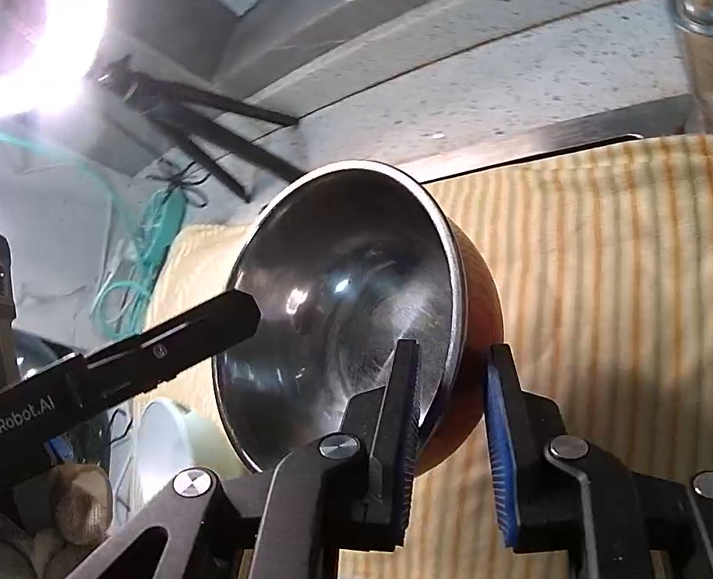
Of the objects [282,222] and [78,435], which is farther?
[78,435]

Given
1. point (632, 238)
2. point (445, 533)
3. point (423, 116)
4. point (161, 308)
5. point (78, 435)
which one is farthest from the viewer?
point (78, 435)

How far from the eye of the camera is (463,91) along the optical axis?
321 millimetres

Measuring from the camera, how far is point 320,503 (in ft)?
0.228

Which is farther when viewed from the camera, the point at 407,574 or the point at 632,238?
the point at 407,574

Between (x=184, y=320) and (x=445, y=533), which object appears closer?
(x=184, y=320)

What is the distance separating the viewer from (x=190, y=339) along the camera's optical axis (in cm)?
15.6

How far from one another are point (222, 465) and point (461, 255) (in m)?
0.245

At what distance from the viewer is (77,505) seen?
156mm

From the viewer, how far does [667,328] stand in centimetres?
15.9

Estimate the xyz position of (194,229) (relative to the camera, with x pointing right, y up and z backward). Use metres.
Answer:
(-0.182, 0.062, -0.505)

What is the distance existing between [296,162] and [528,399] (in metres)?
0.395

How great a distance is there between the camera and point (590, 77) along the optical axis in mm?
248

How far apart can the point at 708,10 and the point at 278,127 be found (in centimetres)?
44.4

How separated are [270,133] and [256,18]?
131 millimetres

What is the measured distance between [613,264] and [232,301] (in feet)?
0.510

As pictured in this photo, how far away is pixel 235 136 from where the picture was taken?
1.245 ft

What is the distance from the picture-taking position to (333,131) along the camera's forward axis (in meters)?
0.421

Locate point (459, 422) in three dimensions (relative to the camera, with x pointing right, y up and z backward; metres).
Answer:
(0.027, -0.036, -0.123)

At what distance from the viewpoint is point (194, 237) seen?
0.505m

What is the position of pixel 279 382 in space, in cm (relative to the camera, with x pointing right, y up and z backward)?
(-3.1, -3.7, -18.6)

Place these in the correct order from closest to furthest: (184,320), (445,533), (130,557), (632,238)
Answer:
1. (130,557)
2. (184,320)
3. (632,238)
4. (445,533)

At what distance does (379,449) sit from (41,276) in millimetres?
734
